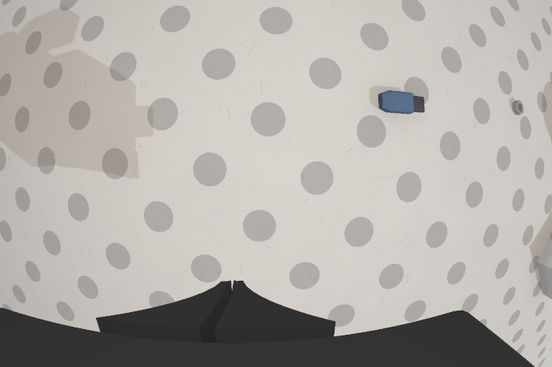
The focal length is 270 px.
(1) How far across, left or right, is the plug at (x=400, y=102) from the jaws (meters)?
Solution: Close to 0.113 meters to the right.
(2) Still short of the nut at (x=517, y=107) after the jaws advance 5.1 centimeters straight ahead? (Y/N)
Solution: Y
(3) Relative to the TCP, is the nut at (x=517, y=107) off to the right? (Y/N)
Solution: Y
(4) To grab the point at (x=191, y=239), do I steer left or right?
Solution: Left, I think.
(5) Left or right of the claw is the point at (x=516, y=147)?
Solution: Looks like right.
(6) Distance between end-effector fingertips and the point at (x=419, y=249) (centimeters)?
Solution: Approximately 17.5 centimeters.
